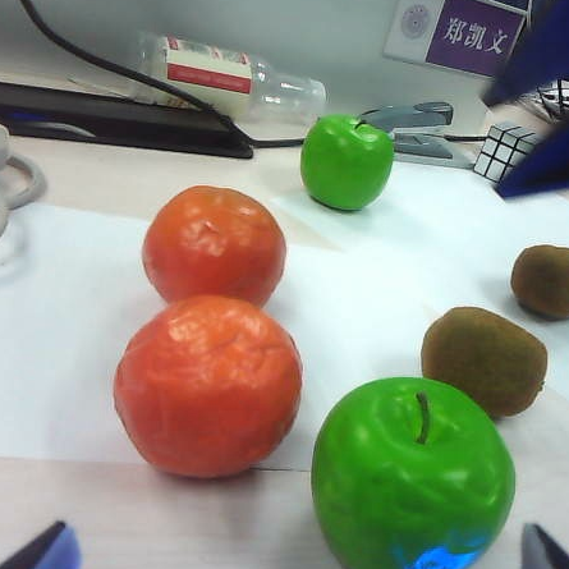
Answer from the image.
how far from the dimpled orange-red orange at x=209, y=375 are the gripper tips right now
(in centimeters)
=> Approximately 13.9 centimetres
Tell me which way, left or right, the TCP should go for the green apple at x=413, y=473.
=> Right
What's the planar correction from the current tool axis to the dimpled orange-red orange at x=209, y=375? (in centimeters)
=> 4.8 centimetres left and 5.6 centimetres down
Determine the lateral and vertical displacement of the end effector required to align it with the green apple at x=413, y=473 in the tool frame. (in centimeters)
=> 3.0 centimetres right and 7.4 centimetres down
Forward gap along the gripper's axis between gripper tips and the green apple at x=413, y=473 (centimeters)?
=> Approximately 8.5 centimetres
